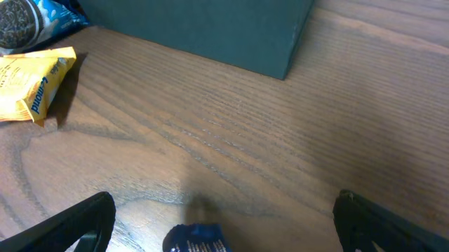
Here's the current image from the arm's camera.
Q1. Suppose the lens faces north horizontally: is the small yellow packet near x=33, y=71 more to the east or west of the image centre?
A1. west

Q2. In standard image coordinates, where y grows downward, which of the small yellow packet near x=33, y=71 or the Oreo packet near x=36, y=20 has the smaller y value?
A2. the Oreo packet

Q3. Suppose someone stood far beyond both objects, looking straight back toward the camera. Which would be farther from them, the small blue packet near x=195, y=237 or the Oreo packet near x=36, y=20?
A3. the small blue packet

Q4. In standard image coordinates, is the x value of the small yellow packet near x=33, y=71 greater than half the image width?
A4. no

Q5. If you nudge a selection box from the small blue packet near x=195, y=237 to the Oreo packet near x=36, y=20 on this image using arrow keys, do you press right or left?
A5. left

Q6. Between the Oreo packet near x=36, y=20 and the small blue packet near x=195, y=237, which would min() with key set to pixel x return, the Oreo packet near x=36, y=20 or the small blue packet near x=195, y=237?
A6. the Oreo packet

